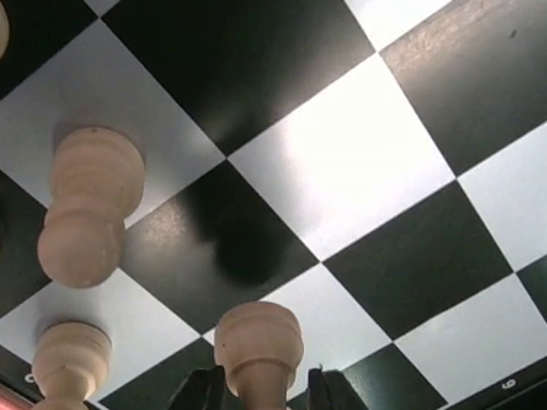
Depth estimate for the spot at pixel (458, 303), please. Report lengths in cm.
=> About 13.0 cm.
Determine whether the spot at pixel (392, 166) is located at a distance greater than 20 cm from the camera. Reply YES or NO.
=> NO
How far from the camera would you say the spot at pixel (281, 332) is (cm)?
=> It's 10.5 cm away.
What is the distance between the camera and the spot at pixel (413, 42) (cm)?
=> Maybe 9.4 cm.
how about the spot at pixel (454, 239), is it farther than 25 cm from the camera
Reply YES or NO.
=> NO
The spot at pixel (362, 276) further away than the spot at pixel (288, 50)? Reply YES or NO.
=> YES
